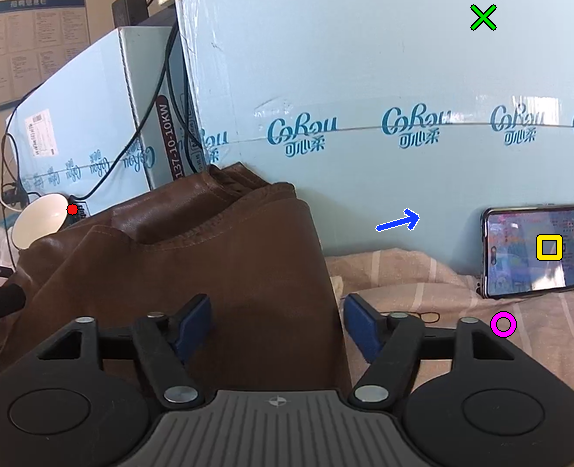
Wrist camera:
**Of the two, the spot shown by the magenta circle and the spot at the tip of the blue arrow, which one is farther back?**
the spot at the tip of the blue arrow

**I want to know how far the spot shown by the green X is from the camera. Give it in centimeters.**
approx. 16.9 centimeters

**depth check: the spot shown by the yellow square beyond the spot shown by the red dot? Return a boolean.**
false

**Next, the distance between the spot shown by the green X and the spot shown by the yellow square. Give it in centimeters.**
approx. 19.6 centimeters

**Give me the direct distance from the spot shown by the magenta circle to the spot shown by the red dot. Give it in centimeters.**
approx. 53.7 centimeters

